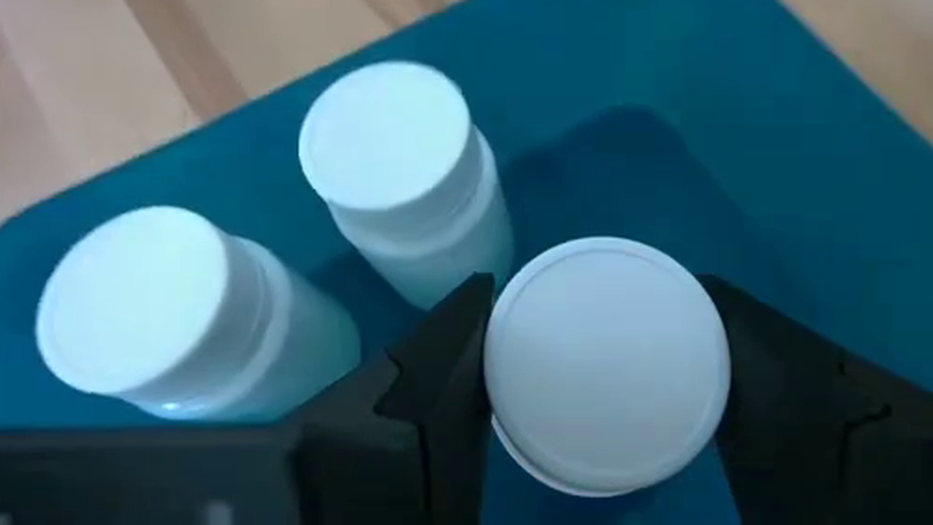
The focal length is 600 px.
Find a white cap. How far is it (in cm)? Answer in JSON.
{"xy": [607, 349], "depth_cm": 8.3}
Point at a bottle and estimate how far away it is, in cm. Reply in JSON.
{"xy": [394, 151], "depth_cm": 12.0}
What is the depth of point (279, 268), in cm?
13.6
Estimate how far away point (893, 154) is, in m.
0.133
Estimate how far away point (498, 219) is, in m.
0.155
